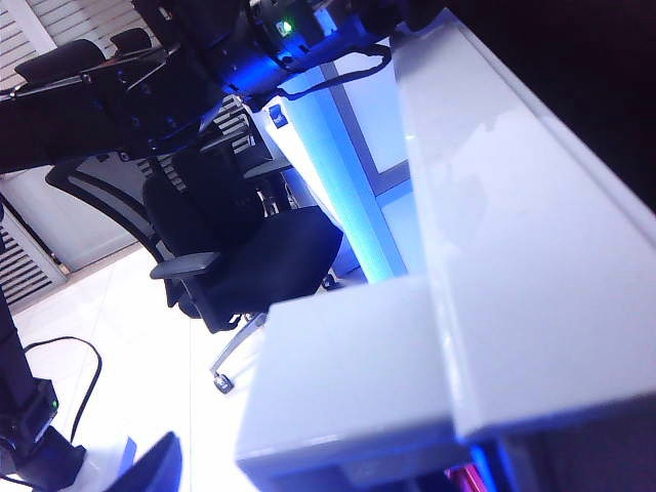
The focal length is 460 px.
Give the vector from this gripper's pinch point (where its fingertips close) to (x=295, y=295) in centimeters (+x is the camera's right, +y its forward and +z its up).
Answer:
(-9.5, 117.2, -10.3)

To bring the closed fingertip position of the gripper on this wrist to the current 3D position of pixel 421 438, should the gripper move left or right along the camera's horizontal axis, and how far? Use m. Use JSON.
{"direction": "right", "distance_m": 0.021}

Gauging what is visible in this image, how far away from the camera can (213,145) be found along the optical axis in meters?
1.580

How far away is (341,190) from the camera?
52.5cm

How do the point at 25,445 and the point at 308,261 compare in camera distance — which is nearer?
the point at 25,445

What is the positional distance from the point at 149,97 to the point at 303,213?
1207 millimetres

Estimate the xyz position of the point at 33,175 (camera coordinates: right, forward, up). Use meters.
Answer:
(-1.749, 2.724, 0.399)

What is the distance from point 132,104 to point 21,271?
3.161m

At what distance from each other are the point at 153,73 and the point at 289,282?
1.015m

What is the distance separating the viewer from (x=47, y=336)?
96.97 inches

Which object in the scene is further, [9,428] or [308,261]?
[308,261]

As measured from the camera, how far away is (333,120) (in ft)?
1.614

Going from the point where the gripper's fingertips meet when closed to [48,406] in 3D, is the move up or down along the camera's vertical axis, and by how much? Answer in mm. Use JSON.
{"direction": "down", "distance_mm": 148}

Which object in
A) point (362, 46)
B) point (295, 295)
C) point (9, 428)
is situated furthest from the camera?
point (295, 295)

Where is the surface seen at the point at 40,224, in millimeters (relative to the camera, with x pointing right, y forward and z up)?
(-1781, 2843, 117)

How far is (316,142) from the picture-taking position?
1.644ft

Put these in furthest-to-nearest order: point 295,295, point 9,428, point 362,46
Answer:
point 295,295, point 9,428, point 362,46

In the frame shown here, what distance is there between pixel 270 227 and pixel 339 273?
16.93 inches

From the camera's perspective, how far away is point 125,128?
298mm

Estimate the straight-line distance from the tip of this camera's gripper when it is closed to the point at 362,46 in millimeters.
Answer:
190

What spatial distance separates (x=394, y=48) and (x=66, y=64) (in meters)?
1.332

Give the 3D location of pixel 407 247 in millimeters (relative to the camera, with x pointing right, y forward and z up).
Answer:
(90, 571, -4)

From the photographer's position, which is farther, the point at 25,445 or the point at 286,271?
the point at 286,271

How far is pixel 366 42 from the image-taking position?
0.222 metres

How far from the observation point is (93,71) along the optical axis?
283 mm

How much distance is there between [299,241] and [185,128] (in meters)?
1.073

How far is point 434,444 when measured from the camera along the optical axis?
0.064 meters
